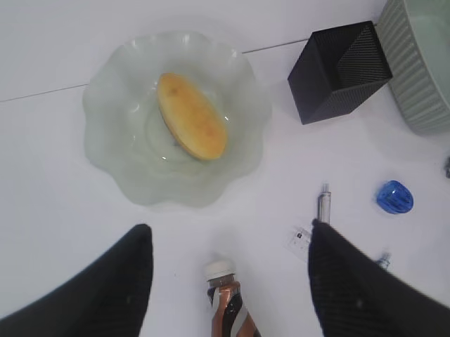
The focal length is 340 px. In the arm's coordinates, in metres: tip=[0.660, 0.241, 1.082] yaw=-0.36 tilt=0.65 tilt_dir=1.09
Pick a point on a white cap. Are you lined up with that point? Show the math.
White cap: pixel (221, 268)
Going straight down, the gripper lands at: (203, 252)
Error right in the image: about 0.019 m
Error up in the image: about -0.016 m
Image right, in the arm's axes = (cos(yaw), sin(yaw)) = (cos(-0.36), sin(-0.36)) = (0.936, -0.352)
Image up, in the arm's axes = (-sin(yaw), cos(yaw)) = (0.352, 0.936)
Move = error right * image right + error up * image up = 0.019 * (0.936, -0.352) + (-0.016) * (0.352, 0.936) = (0.012, -0.022) m
Goal = tip + move = (0.660, 0.241) + (0.012, -0.022) = (0.672, 0.219) m
Distance to move = sqrt(0.012^2 + (-0.022)^2) = 0.025 m
Lined up (within 0.02 m)? 0.025 >= 0.02, so no
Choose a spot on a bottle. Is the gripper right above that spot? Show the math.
Bottle: pixel (232, 319)
Going straight down, the gripper lands at: (203, 252)
Error right in the image: about 0.031 m
Error up in the image: about -0.066 m
Image right, in the arm's axes = (cos(yaw), sin(yaw)) = (cos(-0.36), sin(-0.36)) = (0.936, -0.352)
Image up, in the arm's axes = (-sin(yaw), cos(yaw)) = (0.352, 0.936)
Move = error right * image right + error up * image up = 0.031 * (0.936, -0.352) + (-0.066) * (0.352, 0.936) = (0.006, -0.073) m
Goal = tip + move = (0.660, 0.241) + (0.006, -0.073) = (0.666, 0.168) m
Distance to move = sqrt(0.006^2 + (-0.073)^2) = 0.073 m
Lined up (within 0.02 m)? 0.073 >= 0.02, so no
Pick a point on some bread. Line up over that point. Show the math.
Bread: pixel (191, 117)
Going straight down, the gripper lands at: (203, 252)
Error right in the image: about -0.020 m
Error up in the image: about 0.147 m
Image right, in the arm's axes = (cos(yaw), sin(yaw)) = (cos(-0.36), sin(-0.36)) = (0.936, -0.352)
Image up, in the arm's axes = (-sin(yaw), cos(yaw)) = (0.352, 0.936)
Move = error right * image right + error up * image up = -0.020 * (0.936, -0.352) + 0.147 * (0.352, 0.936) = (0.033, 0.145) m
Goal = tip + move = (0.660, 0.241) + (0.033, 0.145) = (0.693, 0.386) m
Distance to move = sqrt(0.033^2 + 0.145^2) = 0.149 m
Already lined up (within 0.02 m)? 0.149 >= 0.02, so no
